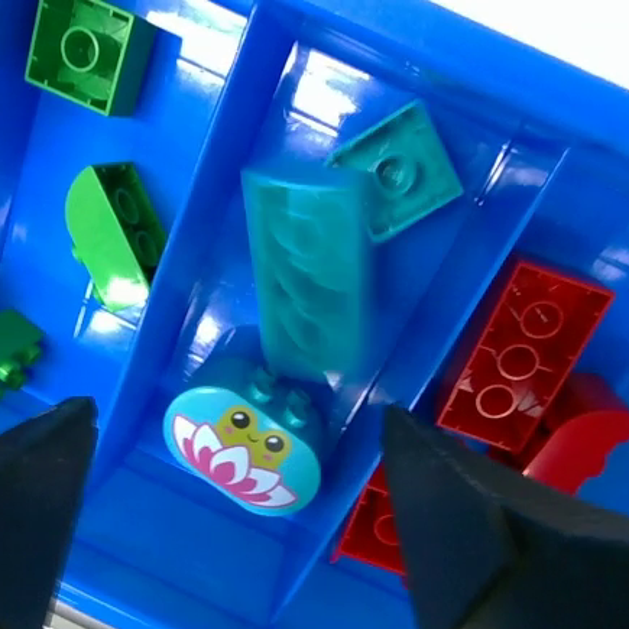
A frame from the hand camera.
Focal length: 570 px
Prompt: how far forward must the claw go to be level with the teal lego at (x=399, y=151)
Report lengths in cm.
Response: 7.9

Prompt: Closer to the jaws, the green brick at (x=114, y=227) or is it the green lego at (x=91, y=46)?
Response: green brick

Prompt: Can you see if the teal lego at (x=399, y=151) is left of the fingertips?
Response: No

